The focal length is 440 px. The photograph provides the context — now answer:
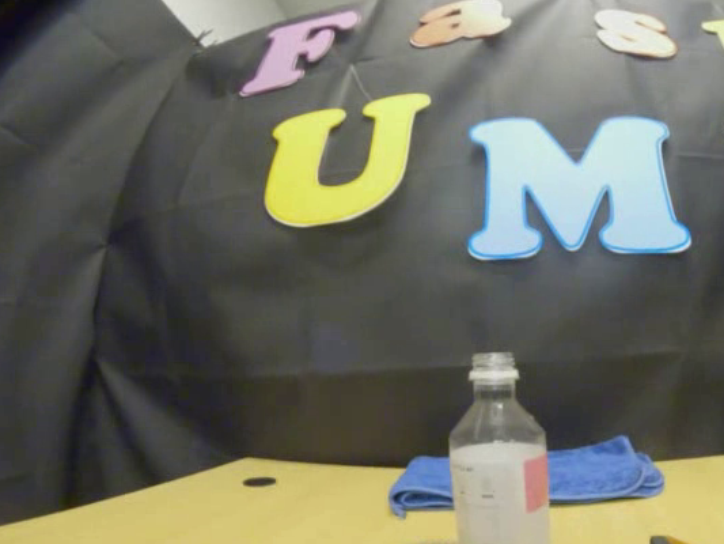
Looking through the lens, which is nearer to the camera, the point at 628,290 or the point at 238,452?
the point at 628,290

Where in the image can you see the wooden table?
[143,541]

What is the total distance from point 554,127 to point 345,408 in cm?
69.5

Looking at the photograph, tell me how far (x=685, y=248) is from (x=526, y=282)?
28.5cm

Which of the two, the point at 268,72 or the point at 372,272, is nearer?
the point at 372,272

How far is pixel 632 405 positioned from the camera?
21.46 inches

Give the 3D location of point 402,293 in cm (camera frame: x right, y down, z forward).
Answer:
(6.9, 4.0, 73.1)

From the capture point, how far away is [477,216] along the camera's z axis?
726mm

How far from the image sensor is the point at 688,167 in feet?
2.000

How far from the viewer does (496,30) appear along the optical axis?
0.879 metres

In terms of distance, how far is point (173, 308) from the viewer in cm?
92.2

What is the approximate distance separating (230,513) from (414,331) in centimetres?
43.1

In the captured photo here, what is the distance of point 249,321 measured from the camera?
2.729ft

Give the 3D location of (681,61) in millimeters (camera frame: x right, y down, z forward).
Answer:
(619, -601, 688)

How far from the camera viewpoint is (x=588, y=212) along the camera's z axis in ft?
2.145

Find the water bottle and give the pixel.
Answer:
(500, 488)

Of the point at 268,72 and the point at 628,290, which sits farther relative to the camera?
the point at 268,72

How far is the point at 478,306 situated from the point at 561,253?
0.169 m

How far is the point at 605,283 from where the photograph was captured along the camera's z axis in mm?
610
